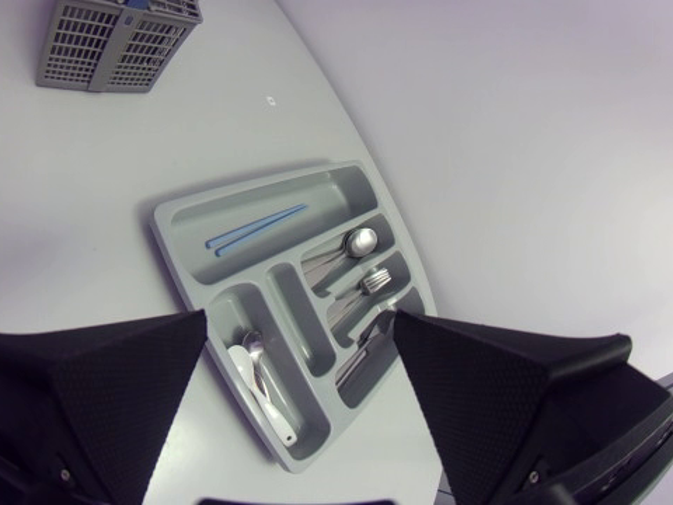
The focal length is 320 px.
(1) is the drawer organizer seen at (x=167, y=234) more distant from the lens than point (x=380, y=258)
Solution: No.
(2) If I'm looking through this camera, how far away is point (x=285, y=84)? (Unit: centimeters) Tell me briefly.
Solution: Approximately 52.4 cm.
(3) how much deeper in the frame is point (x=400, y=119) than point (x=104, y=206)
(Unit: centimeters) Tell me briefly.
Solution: Roughly 43.2 cm.
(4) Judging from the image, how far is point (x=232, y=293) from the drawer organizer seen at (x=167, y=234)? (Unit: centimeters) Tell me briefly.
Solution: Close to 8.7 cm.
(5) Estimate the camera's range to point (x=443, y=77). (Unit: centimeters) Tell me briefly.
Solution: It's roughly 57.6 cm from the lens.
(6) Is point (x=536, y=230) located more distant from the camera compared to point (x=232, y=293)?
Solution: Yes.
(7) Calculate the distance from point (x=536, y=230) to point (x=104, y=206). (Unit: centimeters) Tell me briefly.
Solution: roughly 73.5 cm
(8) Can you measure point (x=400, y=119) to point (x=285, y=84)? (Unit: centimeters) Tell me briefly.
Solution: approx 27.1 cm
